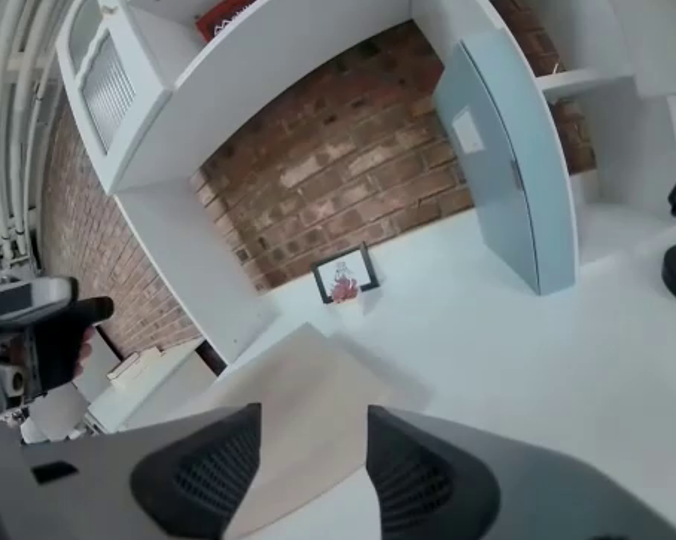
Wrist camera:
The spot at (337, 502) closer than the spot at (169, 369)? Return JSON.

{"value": true}

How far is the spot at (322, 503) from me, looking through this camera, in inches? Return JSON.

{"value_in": 5.7}

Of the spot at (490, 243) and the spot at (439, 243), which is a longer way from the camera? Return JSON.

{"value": "spot at (439, 243)"}

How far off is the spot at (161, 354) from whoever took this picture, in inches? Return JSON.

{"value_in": 44.0}

